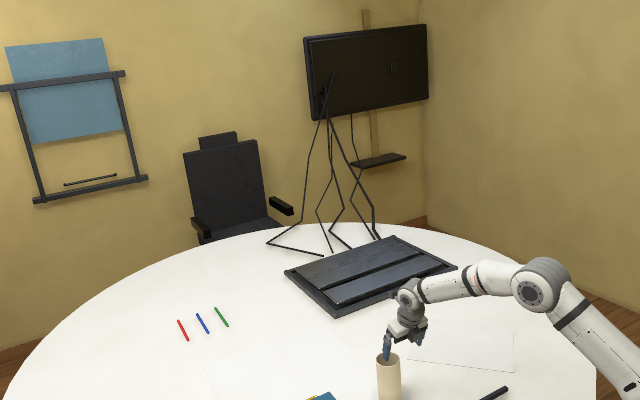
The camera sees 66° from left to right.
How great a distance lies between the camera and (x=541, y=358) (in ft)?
5.283

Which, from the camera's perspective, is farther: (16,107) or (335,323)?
(16,107)

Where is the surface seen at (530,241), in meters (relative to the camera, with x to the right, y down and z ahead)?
(1.546, 0.305, 3.628)

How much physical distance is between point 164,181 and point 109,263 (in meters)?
0.672

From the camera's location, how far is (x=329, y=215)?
415.0 cm

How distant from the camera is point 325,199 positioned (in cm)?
409.4

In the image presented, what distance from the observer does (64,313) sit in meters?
3.323

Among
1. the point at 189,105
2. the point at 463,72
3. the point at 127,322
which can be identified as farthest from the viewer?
the point at 463,72

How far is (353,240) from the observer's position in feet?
8.742

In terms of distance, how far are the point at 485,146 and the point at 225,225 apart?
2.053 meters

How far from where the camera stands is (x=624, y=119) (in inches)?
110.71

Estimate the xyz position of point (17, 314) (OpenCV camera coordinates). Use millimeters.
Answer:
(-1951, 738, 3186)

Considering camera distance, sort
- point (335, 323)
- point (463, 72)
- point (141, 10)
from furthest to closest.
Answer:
1. point (463, 72)
2. point (141, 10)
3. point (335, 323)

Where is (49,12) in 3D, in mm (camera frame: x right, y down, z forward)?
(-1579, -1094, 2884)

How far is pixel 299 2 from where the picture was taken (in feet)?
11.771

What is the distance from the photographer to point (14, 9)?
280.2 cm

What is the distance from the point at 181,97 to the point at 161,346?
1951mm

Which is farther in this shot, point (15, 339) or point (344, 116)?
point (344, 116)

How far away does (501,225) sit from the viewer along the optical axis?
12.615 ft

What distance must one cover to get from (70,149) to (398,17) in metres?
2.654

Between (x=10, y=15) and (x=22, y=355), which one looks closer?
(x=10, y=15)

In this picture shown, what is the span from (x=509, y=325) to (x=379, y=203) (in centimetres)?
261.4

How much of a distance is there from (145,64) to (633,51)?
2877 millimetres
